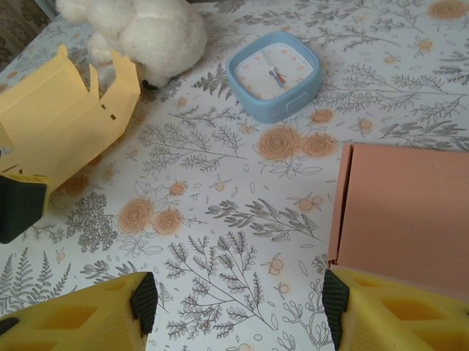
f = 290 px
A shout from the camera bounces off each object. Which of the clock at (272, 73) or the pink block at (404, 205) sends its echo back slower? the clock
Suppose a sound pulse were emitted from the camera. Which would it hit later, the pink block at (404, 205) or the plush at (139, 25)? the plush
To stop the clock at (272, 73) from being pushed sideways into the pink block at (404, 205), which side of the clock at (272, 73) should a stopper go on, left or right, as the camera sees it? right
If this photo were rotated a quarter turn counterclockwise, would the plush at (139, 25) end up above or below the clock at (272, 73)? below
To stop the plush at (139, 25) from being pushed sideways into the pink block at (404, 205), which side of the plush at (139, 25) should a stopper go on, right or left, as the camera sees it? right
